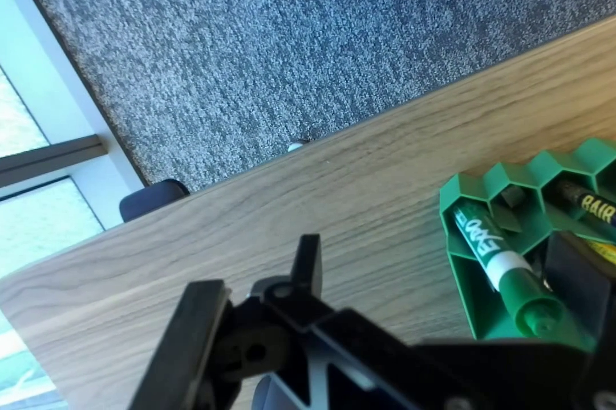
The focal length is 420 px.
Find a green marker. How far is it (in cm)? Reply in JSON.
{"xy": [534, 308], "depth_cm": 14.6}
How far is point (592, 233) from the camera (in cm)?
19.5
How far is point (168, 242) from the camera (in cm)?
32.7
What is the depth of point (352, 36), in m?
0.944
